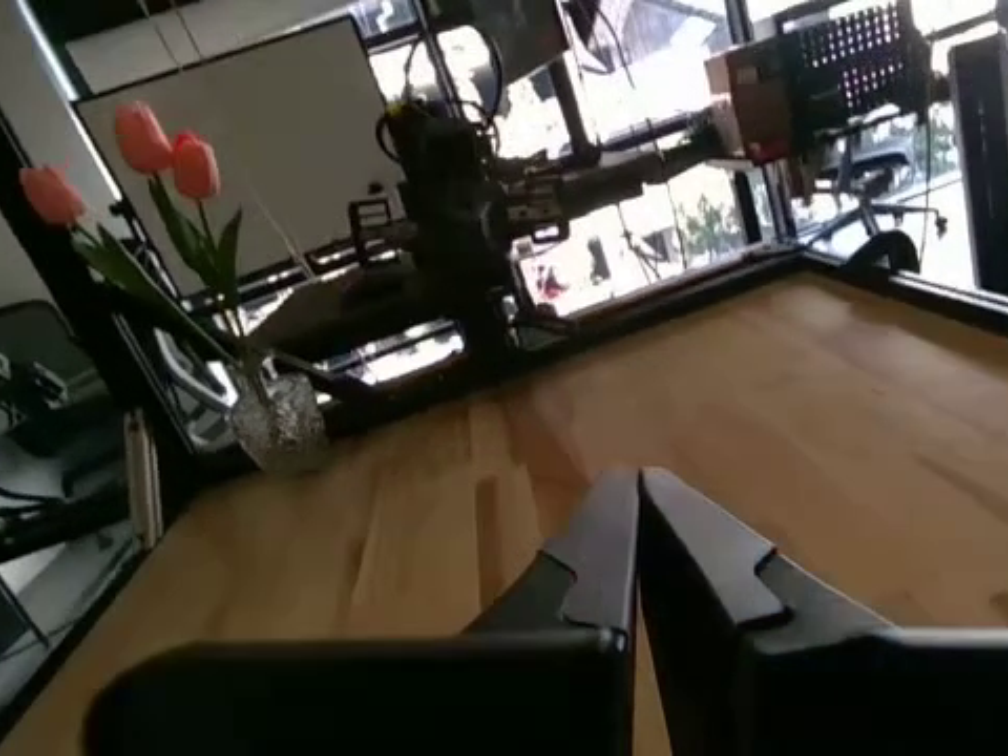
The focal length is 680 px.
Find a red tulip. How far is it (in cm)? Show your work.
Pixel: (194, 154)
Edges: (196, 135), (196, 198)
Apparent size = 198 - 135 = 63 px
Actual size ≈ 4.5 cm
Depth = focal length * actual size / apparent size = 680 * 4.5 / 63 = 48.6 cm
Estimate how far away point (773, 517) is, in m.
0.390
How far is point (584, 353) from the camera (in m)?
0.764
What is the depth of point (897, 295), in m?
0.623
